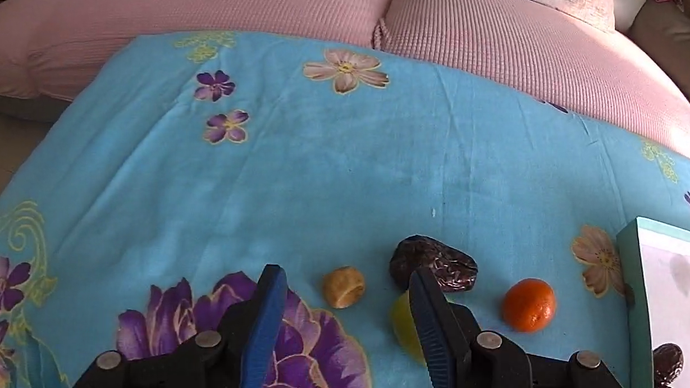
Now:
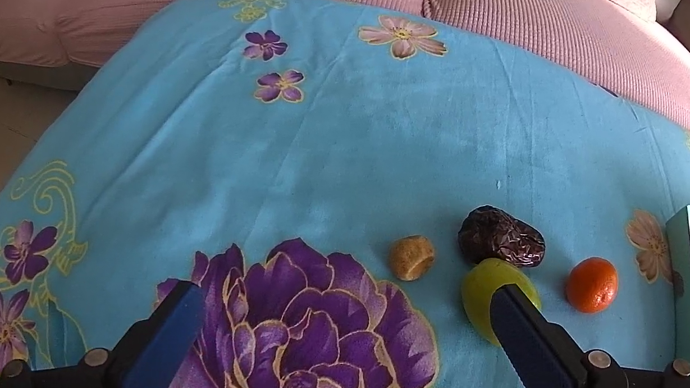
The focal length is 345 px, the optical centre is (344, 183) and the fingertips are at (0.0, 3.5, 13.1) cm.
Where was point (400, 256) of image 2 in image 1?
[329, 286]
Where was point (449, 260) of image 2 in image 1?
[381, 288]
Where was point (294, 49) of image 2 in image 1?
[241, 89]
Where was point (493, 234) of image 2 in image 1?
[419, 264]
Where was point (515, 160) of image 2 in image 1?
[452, 187]
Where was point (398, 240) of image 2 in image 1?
[330, 272]
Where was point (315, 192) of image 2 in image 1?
[256, 229]
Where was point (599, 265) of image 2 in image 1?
[534, 285]
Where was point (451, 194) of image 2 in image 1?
[385, 225]
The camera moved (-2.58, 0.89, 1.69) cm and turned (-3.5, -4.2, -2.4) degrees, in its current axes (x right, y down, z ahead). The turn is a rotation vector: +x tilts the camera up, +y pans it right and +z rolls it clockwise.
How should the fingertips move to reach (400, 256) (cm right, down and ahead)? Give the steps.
In image 1: (329, 286)
Lens distortion: small
Without the rotation = (329, 286) rotated by (3.5, 4.2, 2.4) degrees = (351, 263)
Shift in x = 351 − 400 = -49 px
Pixels from centre = 351 − 344 = 7 px
Depth = (focal length × move right − pixels from centre × move ahead) ÷ shift = (345 × (-2.58) − 7 × 1.69) ÷ (-49) = (-890.1 − 11.83) ÷ (-49) = -901.93 ÷ (-49) = 18.4 cm
Right of the camera = (x − centre x) × depth ÷ focal length = (400 − 344) × 18.4 ÷ 345 = 3.0 cm
Down from the camera = (y − centre y) × depth ÷ focal length = (256 − 183) × 18.4 ÷ 345 = 3.9 cm
Offset = (right, down, depth) − fingertips = (3.0, 3.9, 18.4) − (0.0, 3.5, 13.1) = (3.0, 0.4, 5.3) cm
Between the fingers? no
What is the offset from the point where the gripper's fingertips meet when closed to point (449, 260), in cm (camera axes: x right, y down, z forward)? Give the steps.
In image 1: (381, 288)
Lens distortion: too large to triangulate
Depth by eye ≈ 19.2 cm
Right of the camera ≈ 6.1 cm
Down from the camera ≈ 4.5 cm
Offset = (right, down, depth) − fingertips = (6.1, 4.5, 19.2) − (0.0, 3.5, 13.1) = (6.1, 1.0, 6.1) cm
Between the fingers? no
